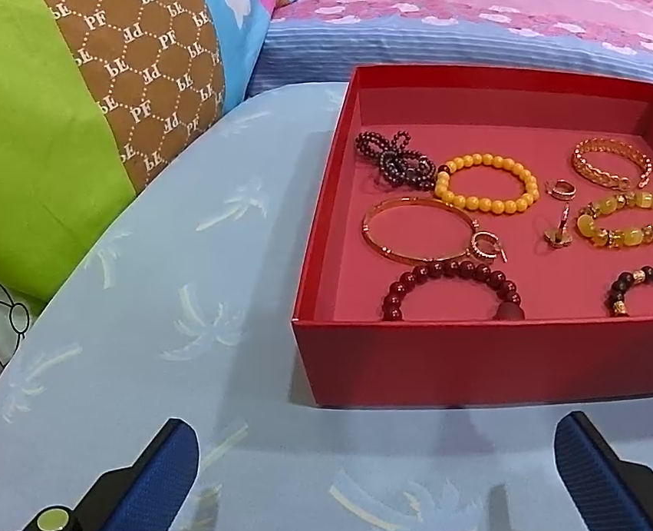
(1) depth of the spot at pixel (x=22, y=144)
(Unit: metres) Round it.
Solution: It's about 0.23 metres away.
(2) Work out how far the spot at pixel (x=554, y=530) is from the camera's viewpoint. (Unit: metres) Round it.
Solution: The camera is 0.13 metres from the spot at pixel (x=554, y=530).
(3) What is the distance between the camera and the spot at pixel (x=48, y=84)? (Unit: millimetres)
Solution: Close to 243 millimetres.
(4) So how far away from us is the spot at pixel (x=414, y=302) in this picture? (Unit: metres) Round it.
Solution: Around 0.21 metres.
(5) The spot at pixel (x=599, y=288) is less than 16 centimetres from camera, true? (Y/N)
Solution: N
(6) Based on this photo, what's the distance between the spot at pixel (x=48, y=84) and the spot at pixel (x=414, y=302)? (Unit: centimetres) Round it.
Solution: 25 centimetres or so.
